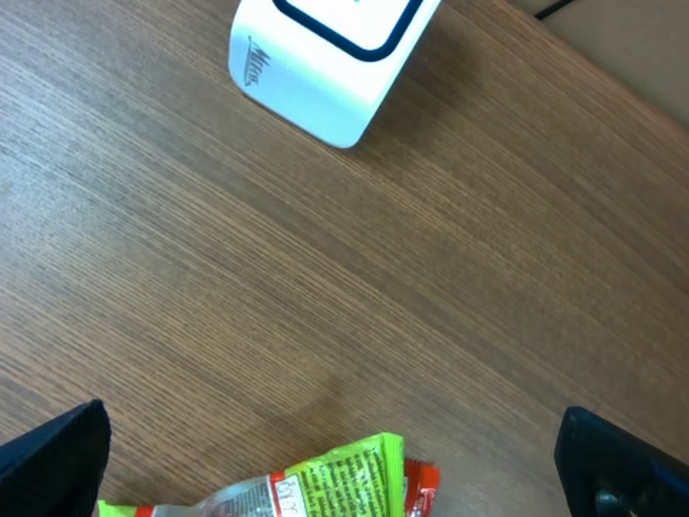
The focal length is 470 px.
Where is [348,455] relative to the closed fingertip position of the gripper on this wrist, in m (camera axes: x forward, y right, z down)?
(0.146, 0.004, 0.068)

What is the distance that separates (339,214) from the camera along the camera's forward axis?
29.2 cm

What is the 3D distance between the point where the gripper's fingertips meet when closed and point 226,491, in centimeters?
18.0

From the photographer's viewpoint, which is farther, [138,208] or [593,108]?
[593,108]

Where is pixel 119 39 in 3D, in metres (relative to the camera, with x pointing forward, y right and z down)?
(0.278, -0.137, -0.134)

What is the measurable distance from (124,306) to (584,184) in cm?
31.2

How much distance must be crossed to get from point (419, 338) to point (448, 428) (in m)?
0.06

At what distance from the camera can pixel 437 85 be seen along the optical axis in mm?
316

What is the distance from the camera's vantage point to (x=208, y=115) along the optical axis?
11.15 inches

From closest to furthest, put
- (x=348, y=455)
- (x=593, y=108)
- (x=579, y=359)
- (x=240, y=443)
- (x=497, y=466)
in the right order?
1. (x=348, y=455)
2. (x=240, y=443)
3. (x=497, y=466)
4. (x=579, y=359)
5. (x=593, y=108)

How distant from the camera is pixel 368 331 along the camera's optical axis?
11.27 inches

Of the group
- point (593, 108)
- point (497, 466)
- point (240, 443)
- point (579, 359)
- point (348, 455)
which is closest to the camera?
point (348, 455)

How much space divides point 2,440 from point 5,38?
8.96 inches

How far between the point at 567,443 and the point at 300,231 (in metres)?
0.21

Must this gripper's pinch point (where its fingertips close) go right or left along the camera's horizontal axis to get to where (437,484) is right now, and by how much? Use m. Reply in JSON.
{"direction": "right", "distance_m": 0.058}

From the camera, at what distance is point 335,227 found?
11.43 inches

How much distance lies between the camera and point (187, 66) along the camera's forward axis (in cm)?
28.4

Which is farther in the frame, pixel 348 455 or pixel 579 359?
pixel 579 359

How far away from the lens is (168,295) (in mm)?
266

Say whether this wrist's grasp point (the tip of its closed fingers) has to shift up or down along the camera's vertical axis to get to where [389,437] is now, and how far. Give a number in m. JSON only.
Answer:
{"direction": "down", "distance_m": 0.058}

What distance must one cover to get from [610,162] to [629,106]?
4.8 centimetres

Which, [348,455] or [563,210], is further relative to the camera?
[563,210]

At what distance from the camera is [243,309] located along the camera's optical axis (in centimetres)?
27.3

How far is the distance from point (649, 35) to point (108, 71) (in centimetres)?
34.7

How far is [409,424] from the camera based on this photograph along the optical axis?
11.19 inches

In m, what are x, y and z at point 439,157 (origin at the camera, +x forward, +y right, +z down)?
(0.310, 0.063, -0.067)

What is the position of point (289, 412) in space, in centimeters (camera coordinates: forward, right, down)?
(27.1, -3.2, 9.0)
